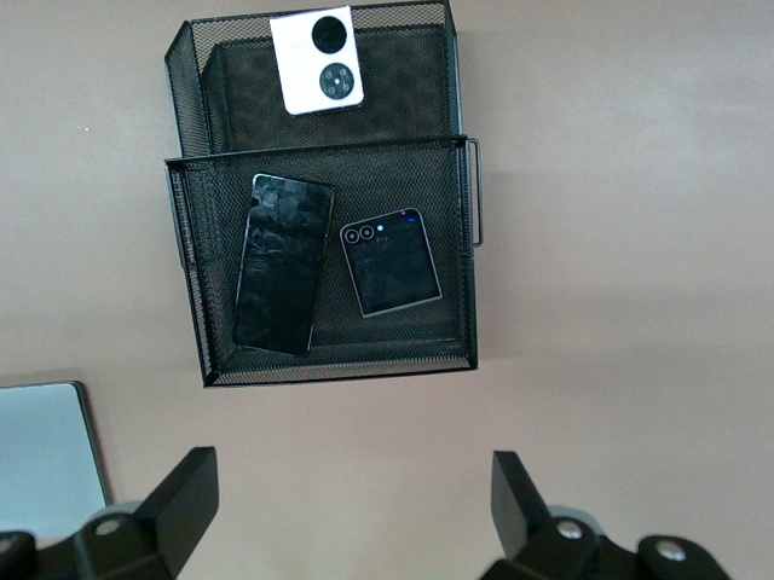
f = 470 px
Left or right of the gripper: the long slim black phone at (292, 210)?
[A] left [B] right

[A] left

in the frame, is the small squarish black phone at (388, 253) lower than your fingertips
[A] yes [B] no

[B] no

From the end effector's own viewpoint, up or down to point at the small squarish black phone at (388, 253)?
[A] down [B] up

[B] up

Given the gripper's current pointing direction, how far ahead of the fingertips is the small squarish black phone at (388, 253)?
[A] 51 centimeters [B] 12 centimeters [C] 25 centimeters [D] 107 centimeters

[C] 25 centimeters

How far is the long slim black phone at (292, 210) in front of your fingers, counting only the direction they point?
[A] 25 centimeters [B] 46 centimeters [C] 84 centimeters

[A] 25 centimeters

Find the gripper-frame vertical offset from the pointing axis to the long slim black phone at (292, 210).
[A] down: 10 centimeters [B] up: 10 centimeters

[B] up: 10 centimeters

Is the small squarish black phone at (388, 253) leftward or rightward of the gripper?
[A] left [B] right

[B] right

